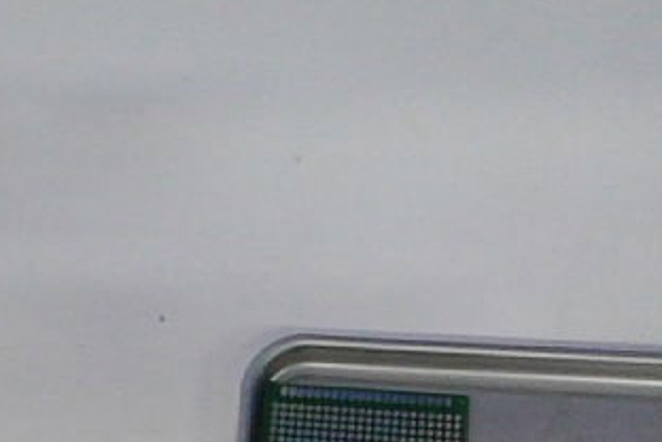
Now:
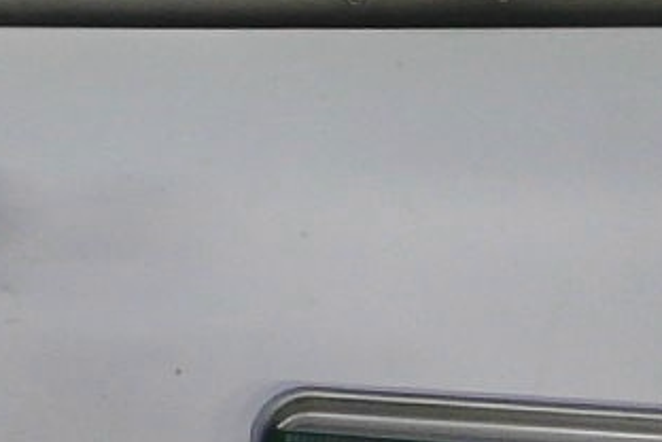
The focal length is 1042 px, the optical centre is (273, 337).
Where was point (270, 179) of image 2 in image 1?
[260, 96]
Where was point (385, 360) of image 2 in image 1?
[389, 301]
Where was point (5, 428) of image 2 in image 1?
out of view
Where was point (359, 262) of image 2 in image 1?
[360, 190]
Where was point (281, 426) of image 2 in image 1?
[275, 378]
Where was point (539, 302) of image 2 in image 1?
[562, 233]
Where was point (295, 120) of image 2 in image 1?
[287, 27]
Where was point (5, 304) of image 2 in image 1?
out of view
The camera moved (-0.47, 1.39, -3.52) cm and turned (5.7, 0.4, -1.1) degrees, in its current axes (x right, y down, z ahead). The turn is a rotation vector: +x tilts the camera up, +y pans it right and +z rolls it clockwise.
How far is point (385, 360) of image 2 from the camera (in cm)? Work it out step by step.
Match in image 1: (389, 301)
Lens distortion: small
Without the rotation = (389, 301) rotated by (-5.7, -0.4, 1.1) degrees = (381, 407)
Parallax in y = 407 - 360 = 47 px
Pixels from centre = 407 - 337 = 70 px
Depth = (focal length × move down - pixels from centre × move ahead) / parallax = (1042 × 1.39 - 70 × (-3.52)) / 47 = (1448.38 - (-246.4)) / 47 = 1694.78 / 47 = 36.1 cm
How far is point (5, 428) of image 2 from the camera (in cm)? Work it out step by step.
Match in image 1: out of view, so can't triangulate
Depth ≈ 35.9 cm
